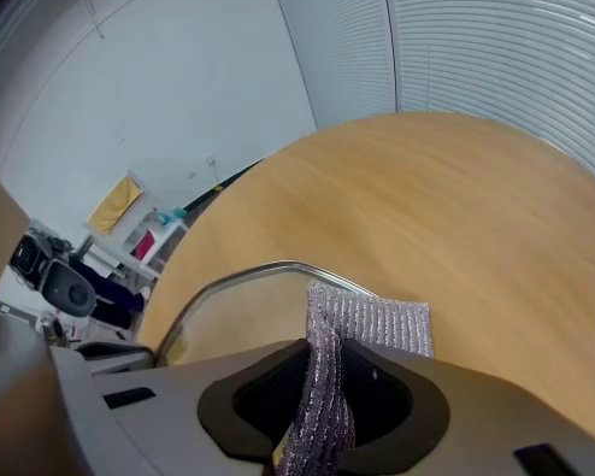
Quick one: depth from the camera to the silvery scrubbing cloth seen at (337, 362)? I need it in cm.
9.5 cm.
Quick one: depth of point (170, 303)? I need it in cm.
23.1 cm.
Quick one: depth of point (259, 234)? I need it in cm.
24.8 cm.
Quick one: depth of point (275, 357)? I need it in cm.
8.2 cm.
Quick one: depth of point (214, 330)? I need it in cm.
17.9 cm.
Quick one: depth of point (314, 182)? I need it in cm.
28.1 cm.
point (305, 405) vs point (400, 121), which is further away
Point (400, 121).
